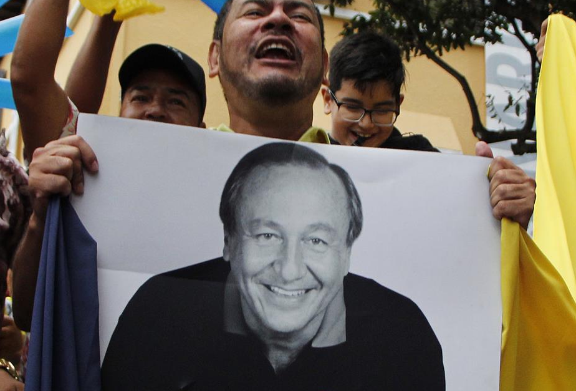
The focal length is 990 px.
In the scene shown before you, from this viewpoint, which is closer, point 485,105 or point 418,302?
point 418,302

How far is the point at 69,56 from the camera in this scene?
15.5 m

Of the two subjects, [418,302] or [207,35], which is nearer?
[418,302]

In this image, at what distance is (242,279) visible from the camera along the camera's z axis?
6.57 feet

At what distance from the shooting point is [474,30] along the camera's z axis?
391 inches

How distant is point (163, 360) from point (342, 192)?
0.51 m

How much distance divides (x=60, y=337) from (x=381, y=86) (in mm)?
1784

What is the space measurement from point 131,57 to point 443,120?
38.9ft

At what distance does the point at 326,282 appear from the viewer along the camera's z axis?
6.67 ft

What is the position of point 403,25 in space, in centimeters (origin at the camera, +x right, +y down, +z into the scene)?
(116, -172, 996)

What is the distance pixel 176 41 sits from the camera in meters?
13.3

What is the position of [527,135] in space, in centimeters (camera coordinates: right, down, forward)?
(221, -56, 904)

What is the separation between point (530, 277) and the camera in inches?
83.7

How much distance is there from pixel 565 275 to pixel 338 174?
951 millimetres

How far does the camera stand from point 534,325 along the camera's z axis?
2.17m

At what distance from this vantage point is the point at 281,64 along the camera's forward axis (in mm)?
2481

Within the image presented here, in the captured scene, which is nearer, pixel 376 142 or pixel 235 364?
pixel 235 364

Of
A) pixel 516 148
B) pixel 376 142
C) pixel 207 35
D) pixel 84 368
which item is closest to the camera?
pixel 84 368

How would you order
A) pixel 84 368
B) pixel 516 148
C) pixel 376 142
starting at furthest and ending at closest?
pixel 516 148 → pixel 376 142 → pixel 84 368

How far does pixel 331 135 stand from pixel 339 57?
299 millimetres

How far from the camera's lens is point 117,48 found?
12.7m

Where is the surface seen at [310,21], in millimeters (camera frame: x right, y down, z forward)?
(58, -449, 2551)

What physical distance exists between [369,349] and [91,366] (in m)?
0.55
